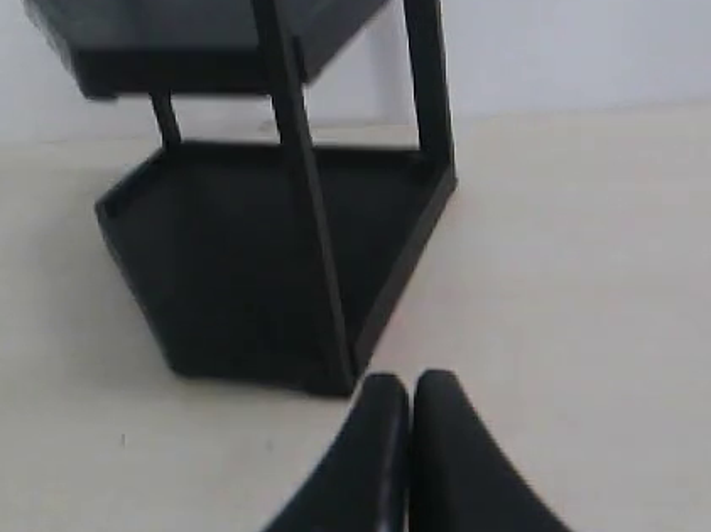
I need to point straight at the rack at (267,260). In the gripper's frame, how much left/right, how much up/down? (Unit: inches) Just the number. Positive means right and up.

(-3.4, -5.4)

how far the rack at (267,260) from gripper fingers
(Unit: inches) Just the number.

15.9

